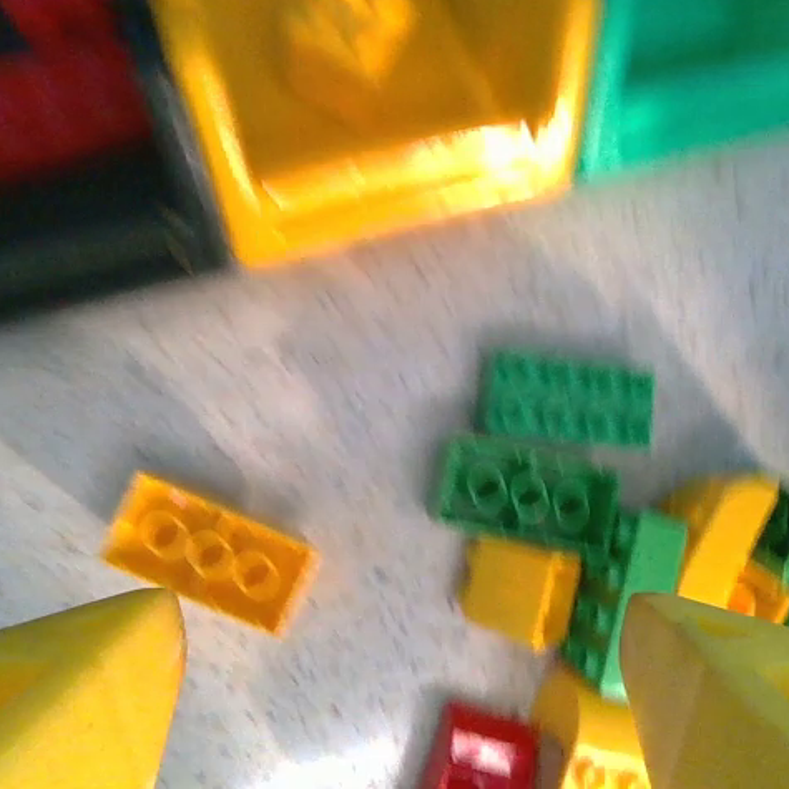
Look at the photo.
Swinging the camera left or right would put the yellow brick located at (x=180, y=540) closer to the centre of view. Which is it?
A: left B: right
A

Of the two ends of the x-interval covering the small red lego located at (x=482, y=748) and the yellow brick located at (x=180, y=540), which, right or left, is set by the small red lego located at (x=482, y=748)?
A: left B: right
B

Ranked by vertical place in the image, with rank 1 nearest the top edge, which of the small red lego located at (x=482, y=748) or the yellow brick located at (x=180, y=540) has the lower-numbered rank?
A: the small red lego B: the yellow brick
B

